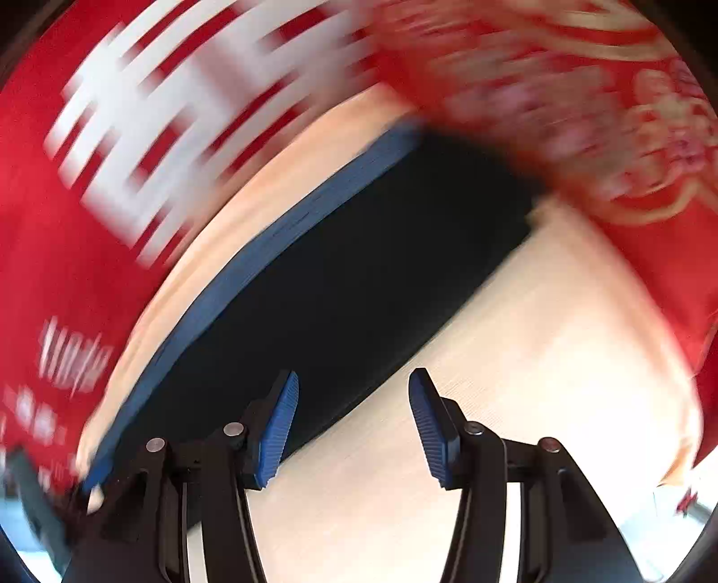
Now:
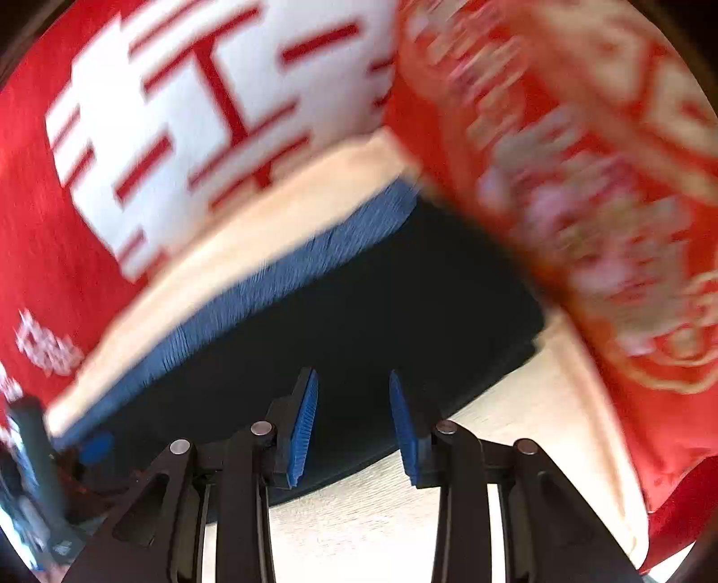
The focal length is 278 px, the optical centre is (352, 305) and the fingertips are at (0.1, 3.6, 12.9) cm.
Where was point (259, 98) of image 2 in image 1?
[256, 78]
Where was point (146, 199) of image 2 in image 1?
[157, 188]
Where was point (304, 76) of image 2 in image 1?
[294, 53]
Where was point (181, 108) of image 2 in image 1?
[182, 100]
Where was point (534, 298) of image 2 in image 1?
[520, 180]
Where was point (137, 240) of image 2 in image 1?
[153, 228]
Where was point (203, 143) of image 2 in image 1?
[205, 126]
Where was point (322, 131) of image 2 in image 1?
[321, 94]
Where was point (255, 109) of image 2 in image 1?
[254, 87]
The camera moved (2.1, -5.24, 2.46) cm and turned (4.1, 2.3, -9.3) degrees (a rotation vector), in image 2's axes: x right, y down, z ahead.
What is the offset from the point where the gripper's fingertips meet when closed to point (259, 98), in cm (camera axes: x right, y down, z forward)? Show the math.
In image 1: (256, 78)
Lens distortion: too large to triangulate
Depth by eye ≈ 16.7 cm
Right of the camera ≈ -7.4 cm
Down from the camera ≈ -16.7 cm
Offset = (right, down, depth) − fingertips = (-7.4, -16.7, 16.7) − (0.1, 3.6, 12.9) = (-7.5, -20.3, 3.8) cm
Between the fingers? no
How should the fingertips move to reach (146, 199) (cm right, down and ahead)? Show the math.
In image 1: (157, 188)
Lens distortion: too large to triangulate
Depth by eye ≈ 18.6 cm
Right of the camera ≈ -18.6 cm
Down from the camera ≈ -9.6 cm
Offset = (right, down, depth) − fingertips = (-18.6, -9.6, 18.6) − (0.1, 3.6, 12.9) = (-18.7, -13.2, 5.7) cm
Between the fingers? no
